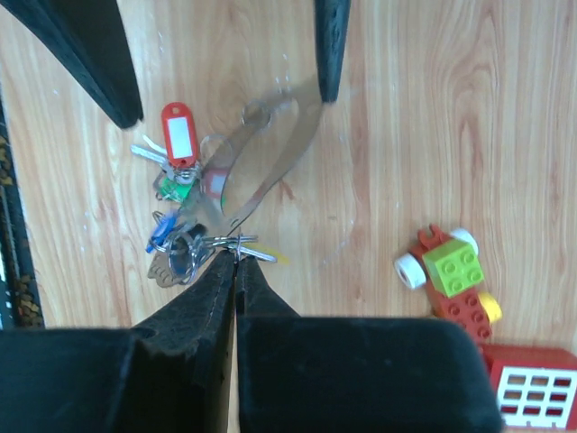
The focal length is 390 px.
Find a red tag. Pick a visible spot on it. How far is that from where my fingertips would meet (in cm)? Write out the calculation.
Where the fingertips would meet: at (236, 261), depth ≈ 14.9 cm
Red tag: at (175, 115), depth ≈ 28.4 cm
Ahead = object depth - fingertip depth = 28.4 - 14.9 = 13.5 cm
Right of the fingertips ≈ -5.0 cm
Down from the fingertips ≈ -9.1 cm
Total distance = √(ahead² + right² + down²) = √(13.5² + (-5.0)² + (-9.1)²) = 17.0 cm
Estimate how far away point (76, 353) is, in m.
0.033
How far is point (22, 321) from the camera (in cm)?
32.0
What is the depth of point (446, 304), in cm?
31.2
